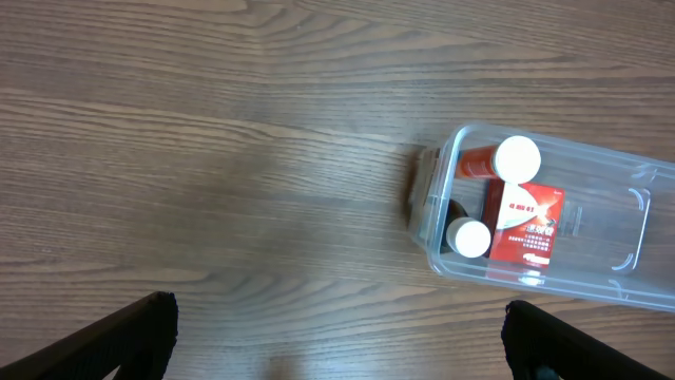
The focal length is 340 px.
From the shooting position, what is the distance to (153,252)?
1.156 feet

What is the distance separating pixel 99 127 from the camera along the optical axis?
339 millimetres

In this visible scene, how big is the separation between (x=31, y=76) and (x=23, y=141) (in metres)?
0.064

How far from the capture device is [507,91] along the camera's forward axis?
15.29 inches

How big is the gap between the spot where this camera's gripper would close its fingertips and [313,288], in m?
0.290

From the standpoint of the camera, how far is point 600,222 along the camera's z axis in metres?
0.412

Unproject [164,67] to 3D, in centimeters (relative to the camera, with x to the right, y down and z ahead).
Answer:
(-17.7, -12.5, 34.3)

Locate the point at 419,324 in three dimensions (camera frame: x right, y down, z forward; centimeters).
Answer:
(9.2, 15.3, 39.1)

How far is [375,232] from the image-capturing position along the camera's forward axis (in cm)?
37.9

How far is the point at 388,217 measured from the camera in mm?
380

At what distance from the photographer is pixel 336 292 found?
0.378 metres

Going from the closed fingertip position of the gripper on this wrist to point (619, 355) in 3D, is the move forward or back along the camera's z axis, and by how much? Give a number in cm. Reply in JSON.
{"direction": "back", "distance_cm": 3.0}

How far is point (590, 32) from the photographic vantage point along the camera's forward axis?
396mm

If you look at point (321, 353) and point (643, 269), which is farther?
point (643, 269)

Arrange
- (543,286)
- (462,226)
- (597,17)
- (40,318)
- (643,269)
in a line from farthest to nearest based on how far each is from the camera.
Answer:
(643,269), (597,17), (40,318), (543,286), (462,226)

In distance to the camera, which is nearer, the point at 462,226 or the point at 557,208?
the point at 462,226

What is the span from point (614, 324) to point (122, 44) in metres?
0.646

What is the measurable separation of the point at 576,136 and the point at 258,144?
0.368 metres

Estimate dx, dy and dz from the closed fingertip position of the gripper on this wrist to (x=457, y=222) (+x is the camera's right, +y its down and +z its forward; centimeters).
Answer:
(9.8, -0.8, 18.6)

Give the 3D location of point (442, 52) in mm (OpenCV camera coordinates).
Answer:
(114, -153, 376)

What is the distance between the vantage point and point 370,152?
1.225ft

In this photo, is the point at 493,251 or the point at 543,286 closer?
the point at 543,286

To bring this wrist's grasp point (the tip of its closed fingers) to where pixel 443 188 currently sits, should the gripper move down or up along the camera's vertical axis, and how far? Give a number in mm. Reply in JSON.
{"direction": "up", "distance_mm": 36}

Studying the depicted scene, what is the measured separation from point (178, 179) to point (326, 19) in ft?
0.746

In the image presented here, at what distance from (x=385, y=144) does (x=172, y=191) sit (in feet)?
0.752

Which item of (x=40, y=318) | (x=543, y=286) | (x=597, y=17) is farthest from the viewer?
(x=597, y=17)

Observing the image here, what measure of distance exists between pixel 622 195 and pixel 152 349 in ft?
1.685
